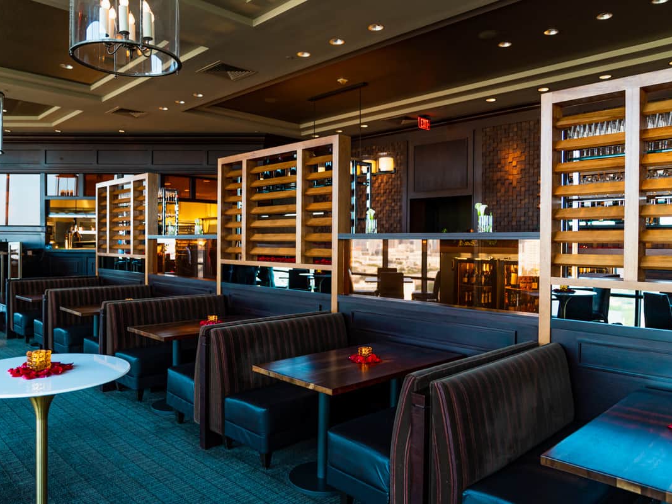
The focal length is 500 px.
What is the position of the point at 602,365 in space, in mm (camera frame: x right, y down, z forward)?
(1433, 612, 2705)

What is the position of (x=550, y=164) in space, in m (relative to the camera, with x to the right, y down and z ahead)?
(1.25, -0.51, 2.93)

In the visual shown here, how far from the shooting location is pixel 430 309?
11.3ft

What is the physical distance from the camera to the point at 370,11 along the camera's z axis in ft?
14.2

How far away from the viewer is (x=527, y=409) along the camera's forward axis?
7.64 ft

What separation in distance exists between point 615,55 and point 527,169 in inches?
77.4

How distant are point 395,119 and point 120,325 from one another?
5590 mm

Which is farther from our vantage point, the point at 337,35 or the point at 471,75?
the point at 471,75

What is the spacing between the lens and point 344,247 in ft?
13.4

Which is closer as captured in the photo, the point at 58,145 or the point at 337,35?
the point at 337,35

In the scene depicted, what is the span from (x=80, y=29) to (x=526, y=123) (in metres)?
6.46

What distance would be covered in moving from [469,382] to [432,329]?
4.58 ft

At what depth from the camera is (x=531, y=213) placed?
23.9ft

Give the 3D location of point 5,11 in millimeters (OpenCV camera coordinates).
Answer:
(-3240, -2365, 4871)

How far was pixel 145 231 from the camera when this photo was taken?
6.54 metres

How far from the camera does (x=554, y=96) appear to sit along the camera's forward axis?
2912 mm

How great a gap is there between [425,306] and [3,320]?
7134 mm

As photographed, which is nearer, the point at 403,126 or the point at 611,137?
the point at 611,137

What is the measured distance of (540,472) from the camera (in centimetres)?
210

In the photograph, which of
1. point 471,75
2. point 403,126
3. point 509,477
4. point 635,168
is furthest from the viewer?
point 403,126

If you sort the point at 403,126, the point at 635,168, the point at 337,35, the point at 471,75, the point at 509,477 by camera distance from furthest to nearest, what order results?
1. the point at 403,126
2. the point at 471,75
3. the point at 337,35
4. the point at 635,168
5. the point at 509,477

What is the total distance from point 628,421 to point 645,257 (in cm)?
102

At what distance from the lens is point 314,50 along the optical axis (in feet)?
17.4
